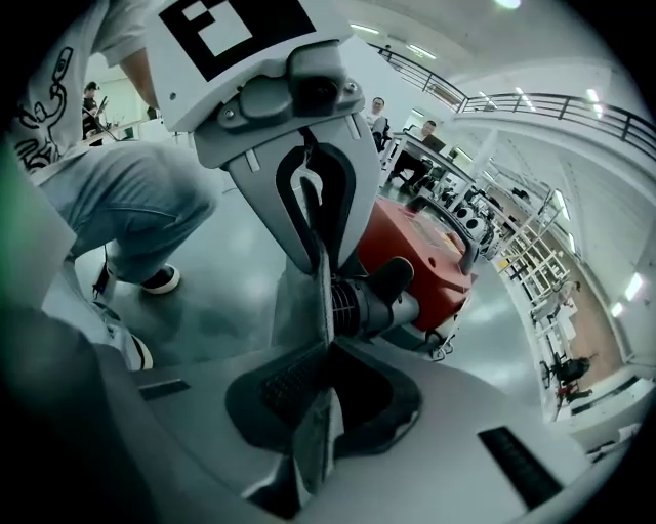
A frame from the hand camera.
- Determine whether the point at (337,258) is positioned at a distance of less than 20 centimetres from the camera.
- yes
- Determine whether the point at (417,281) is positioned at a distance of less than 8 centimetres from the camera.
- no
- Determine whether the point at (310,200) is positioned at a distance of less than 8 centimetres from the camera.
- no
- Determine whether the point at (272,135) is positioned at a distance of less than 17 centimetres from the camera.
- yes
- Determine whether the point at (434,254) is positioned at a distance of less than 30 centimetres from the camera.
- yes
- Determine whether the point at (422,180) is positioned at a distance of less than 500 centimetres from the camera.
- yes
